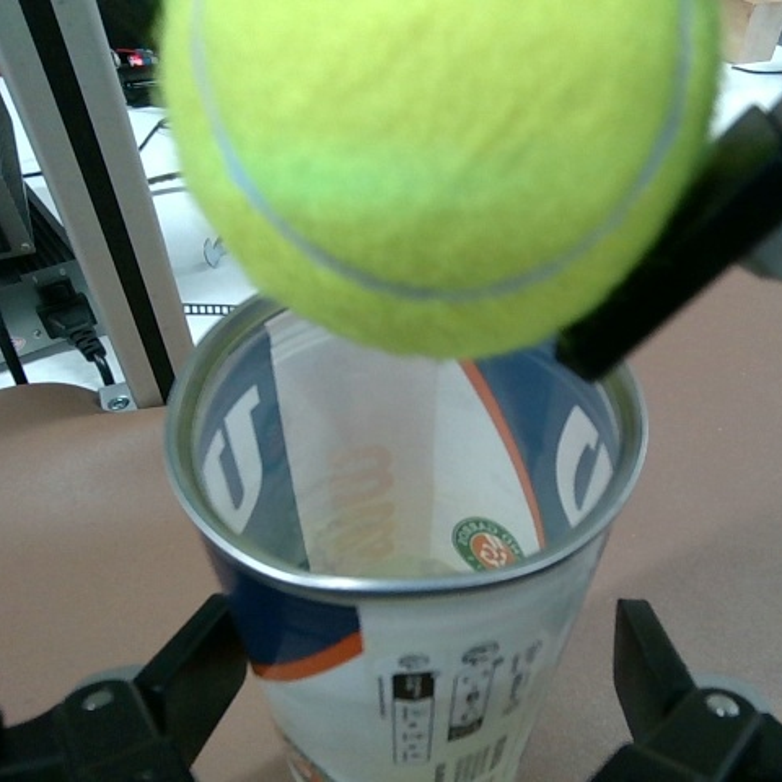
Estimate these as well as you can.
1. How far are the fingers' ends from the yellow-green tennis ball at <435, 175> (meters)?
Around 0.125m.
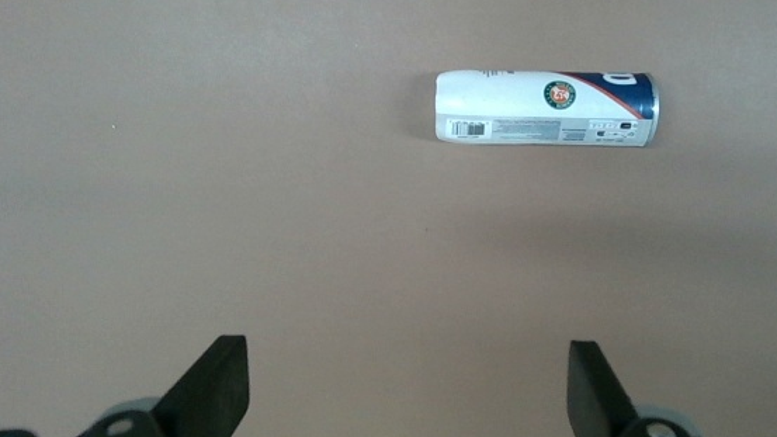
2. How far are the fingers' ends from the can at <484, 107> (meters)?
Around 0.374m.
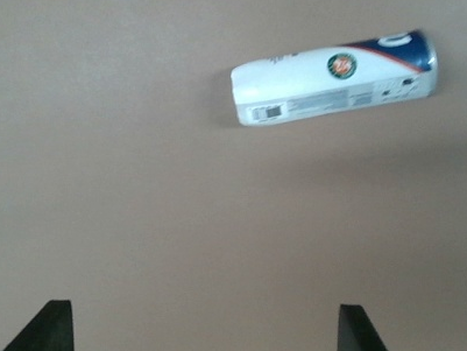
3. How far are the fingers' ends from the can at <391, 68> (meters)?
Around 0.380m.
